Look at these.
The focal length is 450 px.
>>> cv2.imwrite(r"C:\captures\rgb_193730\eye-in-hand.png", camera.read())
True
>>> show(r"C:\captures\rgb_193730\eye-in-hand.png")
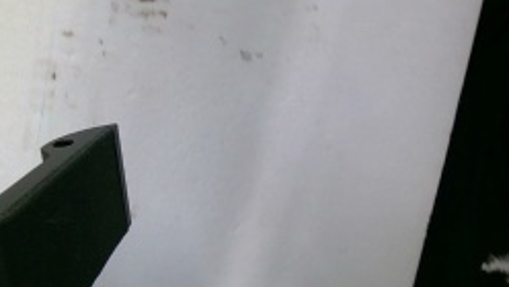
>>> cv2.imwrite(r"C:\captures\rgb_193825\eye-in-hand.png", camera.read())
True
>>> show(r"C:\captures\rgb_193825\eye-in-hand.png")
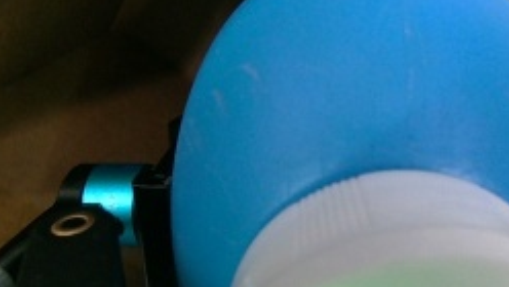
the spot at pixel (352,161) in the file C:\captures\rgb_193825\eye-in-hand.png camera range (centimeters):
7.3
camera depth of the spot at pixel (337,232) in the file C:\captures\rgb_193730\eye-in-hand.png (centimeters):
33.9
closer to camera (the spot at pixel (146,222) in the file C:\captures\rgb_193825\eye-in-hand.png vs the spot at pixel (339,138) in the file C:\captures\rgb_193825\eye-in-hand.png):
spot at pixel (339,138) in the file C:\captures\rgb_193825\eye-in-hand.png
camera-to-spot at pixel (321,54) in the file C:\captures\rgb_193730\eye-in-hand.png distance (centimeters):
32.2
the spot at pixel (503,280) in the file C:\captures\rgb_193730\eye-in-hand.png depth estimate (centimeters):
40.4
